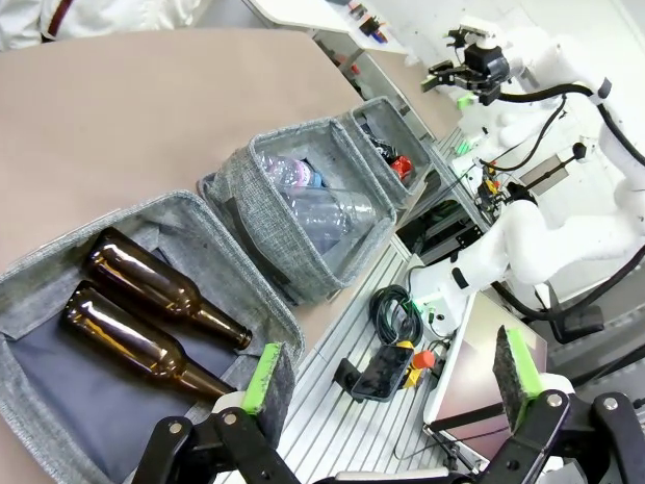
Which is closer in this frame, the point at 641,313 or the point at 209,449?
the point at 209,449

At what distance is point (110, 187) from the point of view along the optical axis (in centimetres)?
39.6

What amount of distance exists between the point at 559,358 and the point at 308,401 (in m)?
2.50

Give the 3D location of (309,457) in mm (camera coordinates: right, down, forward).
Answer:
(-22, 357, 556)

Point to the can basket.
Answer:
[366, 112]

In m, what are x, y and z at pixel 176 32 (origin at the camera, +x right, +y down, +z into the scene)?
(-0.279, -0.399, 0.607)

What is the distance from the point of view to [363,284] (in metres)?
0.89

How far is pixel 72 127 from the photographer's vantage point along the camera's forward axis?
0.39m

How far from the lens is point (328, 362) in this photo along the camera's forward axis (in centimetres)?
69.1

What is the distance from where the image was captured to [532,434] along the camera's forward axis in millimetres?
74

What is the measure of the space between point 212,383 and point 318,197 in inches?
15.31

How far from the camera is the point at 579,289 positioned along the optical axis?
9.442ft

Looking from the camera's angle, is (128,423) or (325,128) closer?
(128,423)

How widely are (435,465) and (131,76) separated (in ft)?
3.20

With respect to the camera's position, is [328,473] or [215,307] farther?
[328,473]

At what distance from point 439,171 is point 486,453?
1.44 metres

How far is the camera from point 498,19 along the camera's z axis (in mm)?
2612

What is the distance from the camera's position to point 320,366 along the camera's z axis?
2.216 feet
